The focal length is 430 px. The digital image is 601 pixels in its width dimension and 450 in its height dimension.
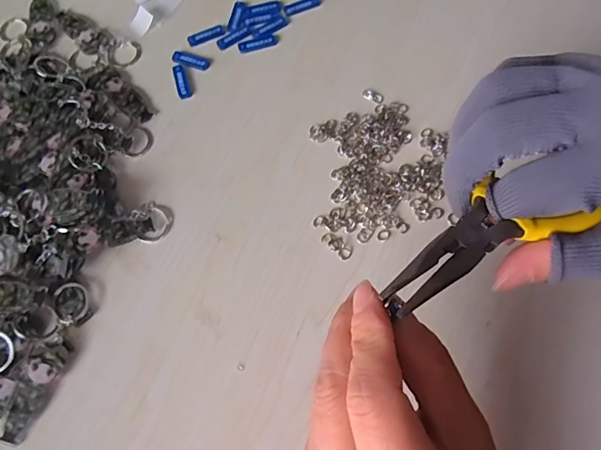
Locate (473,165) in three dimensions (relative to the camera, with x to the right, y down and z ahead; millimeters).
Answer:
(68, -24, 170)

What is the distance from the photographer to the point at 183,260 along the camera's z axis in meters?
0.282

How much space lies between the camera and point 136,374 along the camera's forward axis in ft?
0.841

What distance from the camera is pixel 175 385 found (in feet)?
0.833

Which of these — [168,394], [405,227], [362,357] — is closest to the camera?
[362,357]

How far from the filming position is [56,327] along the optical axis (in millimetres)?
268

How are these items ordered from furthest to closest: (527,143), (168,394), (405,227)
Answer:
(405,227) > (168,394) > (527,143)

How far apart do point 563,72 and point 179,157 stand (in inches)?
9.38

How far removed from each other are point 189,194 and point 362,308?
7.34 inches

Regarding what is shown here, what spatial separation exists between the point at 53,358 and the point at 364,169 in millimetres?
229

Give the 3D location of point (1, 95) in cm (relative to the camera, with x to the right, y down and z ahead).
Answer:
(-21.9, -9.5, 31.5)

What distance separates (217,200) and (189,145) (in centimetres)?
5.1

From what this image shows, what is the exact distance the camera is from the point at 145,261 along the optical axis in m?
0.284

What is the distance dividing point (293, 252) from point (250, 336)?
0.194ft

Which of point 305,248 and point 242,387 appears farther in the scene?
point 305,248

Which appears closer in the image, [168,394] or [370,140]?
[168,394]

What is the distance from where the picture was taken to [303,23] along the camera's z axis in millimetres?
344

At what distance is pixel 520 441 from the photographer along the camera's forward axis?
24.2cm

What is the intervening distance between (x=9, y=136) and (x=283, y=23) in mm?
222

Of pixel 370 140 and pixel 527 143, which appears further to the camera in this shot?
pixel 370 140

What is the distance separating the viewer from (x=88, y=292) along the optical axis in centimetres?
27.7

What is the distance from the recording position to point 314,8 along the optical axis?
346 millimetres

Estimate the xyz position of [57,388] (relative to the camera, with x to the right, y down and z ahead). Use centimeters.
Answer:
(-14.6, 9.8, 25.8)
